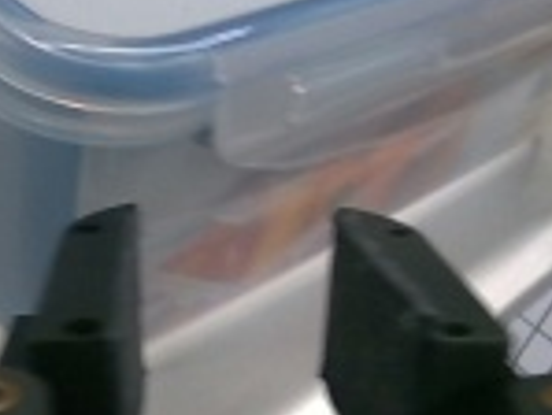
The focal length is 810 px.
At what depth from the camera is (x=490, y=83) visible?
0.610ft

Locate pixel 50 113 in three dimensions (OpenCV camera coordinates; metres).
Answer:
(-0.028, -0.012, 0.100)

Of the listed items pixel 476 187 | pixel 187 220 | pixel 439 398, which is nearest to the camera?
pixel 439 398

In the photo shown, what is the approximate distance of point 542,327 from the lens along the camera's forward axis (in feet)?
1.638

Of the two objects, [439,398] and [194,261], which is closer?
[439,398]

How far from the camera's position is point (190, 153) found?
4.86 inches

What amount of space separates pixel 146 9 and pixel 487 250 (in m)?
0.118

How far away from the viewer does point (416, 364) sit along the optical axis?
8.2cm

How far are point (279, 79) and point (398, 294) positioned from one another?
39 mm

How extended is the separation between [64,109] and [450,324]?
0.171 feet

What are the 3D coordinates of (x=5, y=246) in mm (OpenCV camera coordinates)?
(-44, 6, 128)

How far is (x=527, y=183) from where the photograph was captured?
22.7 centimetres

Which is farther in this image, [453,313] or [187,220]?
[187,220]

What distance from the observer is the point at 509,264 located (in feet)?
0.641

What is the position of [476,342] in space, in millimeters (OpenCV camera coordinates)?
(20, 14, 82)

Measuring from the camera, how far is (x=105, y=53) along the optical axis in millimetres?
98

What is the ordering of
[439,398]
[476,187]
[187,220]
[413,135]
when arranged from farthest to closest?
[476,187] > [413,135] > [187,220] > [439,398]

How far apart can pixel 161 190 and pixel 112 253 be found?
3.3cm

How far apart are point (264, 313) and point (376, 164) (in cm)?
3.8

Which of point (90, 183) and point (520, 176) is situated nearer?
point (90, 183)

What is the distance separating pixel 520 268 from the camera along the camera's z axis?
7.70 inches

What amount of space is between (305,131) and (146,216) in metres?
0.028

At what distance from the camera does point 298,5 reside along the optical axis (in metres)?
0.117
